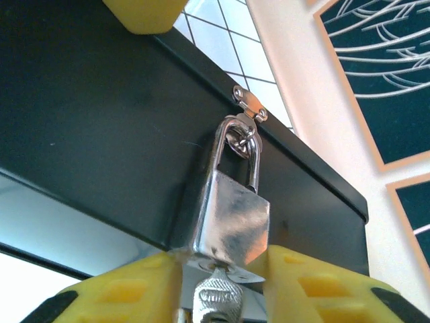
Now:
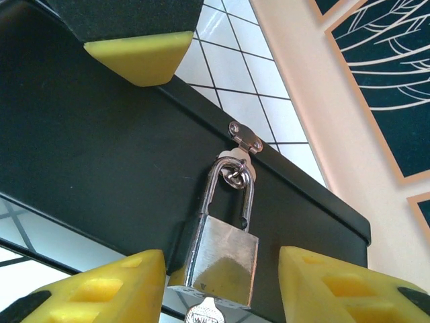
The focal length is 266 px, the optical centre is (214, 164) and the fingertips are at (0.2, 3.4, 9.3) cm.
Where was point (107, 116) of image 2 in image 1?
[96, 62]
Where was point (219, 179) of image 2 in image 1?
[225, 143]
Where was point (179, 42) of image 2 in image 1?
out of view
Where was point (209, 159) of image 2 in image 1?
[211, 123]
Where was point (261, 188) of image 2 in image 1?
[265, 159]
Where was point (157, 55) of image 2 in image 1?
out of view
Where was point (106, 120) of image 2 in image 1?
[95, 66]
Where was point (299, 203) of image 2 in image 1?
[303, 178]
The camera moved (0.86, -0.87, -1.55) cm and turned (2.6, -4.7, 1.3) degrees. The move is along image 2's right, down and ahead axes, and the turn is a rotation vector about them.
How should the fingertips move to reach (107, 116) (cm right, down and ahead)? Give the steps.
Same point in image 1: (96, 62)
Lens distortion: small
Corrected for the turn = (96, 62) rotated by (-2.6, 4.7, -1.3) degrees = (121, 81)
Disparity in y = 81 - 116 = -35 px
Pixels from centre = 81 - 164 = -83 px
Depth = (focal length · move down - pixels from centre · move ahead) / disparity = (266 · (-0.87) - (-83) · (-1.55)) / (-35) = (-231.42 - 128.65) / (-35) = -360.07 / (-35) = 10.3 cm
Right of the camera = (x - centre x) · depth / focal length = (107 - 214) · 10.3 / 266 = -4.1 cm
Down from the camera = (y - centre y) · depth / focal length = (116 - 164) · 10.3 / 266 = -1.9 cm
Offset = (right, down, depth) - fingertips = (-4.1, -1.9, 10.3) - (0.2, 3.4, 9.3) = (-4.3, -5.3, 1.0) cm
Between the fingers? no
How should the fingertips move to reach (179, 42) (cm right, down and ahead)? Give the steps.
Same point in image 1: out of view, so can't triangulate
Depth ≈ 8.6 cm
Right of the camera = (x - centre x) · depth / focal length = (179 - 214) · 8.6 / 266 = -1.1 cm
Down from the camera = (y - centre y) · depth / focal length = (42 - 164) · 8.6 / 266 = -3.9 cm
Offset = (right, down, depth) - fingertips = (-1.1, -3.9, 8.6) - (0.2, 3.4, 9.3) = (-1.3, -7.3, -0.7) cm
Between the fingers? no
